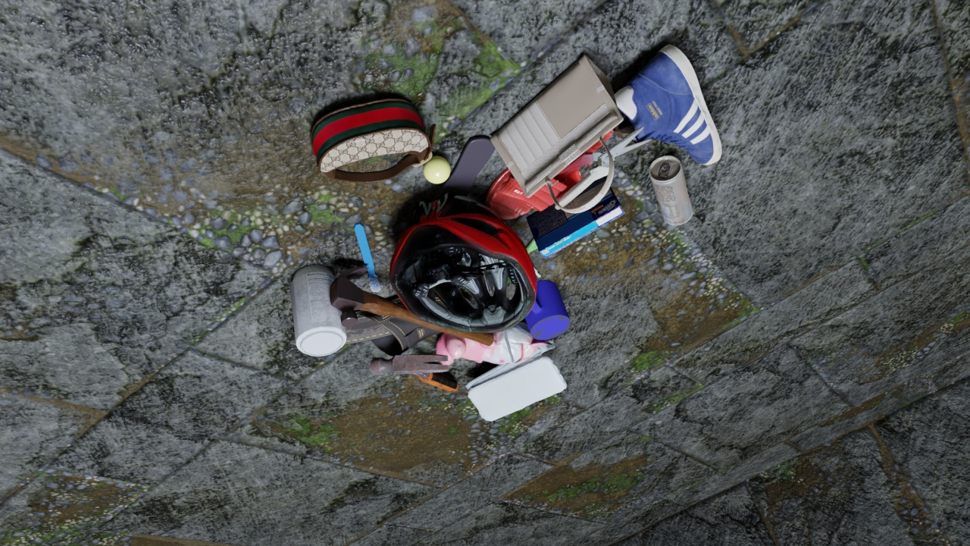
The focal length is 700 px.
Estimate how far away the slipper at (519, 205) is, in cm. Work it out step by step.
Edges: (487, 193), (592, 163)
Actual size across the line of sight ~ 16.7 cm
Size in the image = sqrt((592 - 487)**2 + (193 - 163)**2) = 109 px
Depth = focal length * actual size / size in the image = 700 * 16.7 / 109 = 107.2 cm
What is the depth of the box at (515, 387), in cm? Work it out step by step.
Edges: (472, 403), (557, 368)
Actual size across the line of sight ~ 19.6 cm
Size in the image = sqrt((557 - 472)**2 + (403 - 368)**2) = 92 px
Depth = focal length * actual size / size in the image = 700 * 19.6 / 92 = 149.1 cm
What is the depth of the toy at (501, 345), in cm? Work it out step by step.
Edges: (437, 354), (544, 342)
Actual size across the line of sight ~ 21.3 cm
Size in the image = sqrt((544 - 437)**2 + (354 - 342)**2) = 108 px
Depth = focal length * actual size / size in the image = 700 * 21.3 / 108 = 138.1 cm
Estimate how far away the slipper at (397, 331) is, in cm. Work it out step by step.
Edges: (356, 312), (434, 335)
Actual size across the line of sight ~ 14.9 cm
Size in the image = sqrt((434 - 356)**2 + (335 - 312)**2) = 81 px
Depth = focal length * actual size / size in the image = 700 * 14.9 / 81 = 128.8 cm
